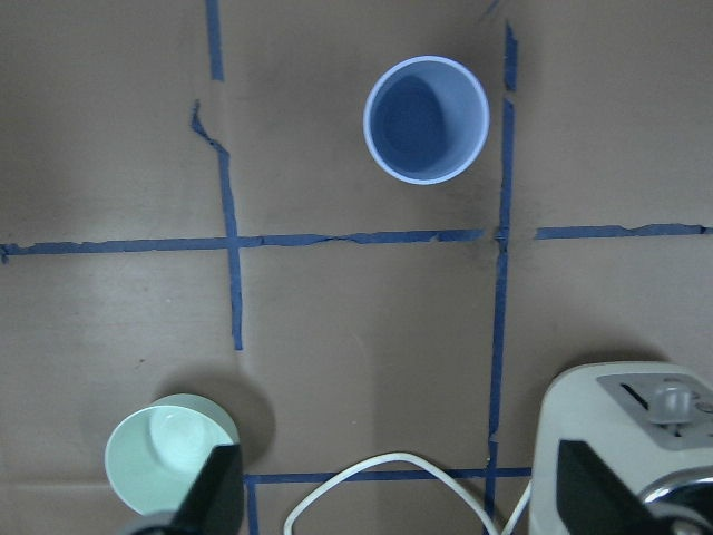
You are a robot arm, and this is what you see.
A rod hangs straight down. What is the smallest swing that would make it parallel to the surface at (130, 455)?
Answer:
29 deg
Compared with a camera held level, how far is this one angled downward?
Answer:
75 deg
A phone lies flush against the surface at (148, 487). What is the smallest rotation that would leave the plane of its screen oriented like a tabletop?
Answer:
64 deg
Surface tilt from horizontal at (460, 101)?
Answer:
85 deg
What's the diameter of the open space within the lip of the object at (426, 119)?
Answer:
73 mm
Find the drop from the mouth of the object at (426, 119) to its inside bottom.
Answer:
99 mm
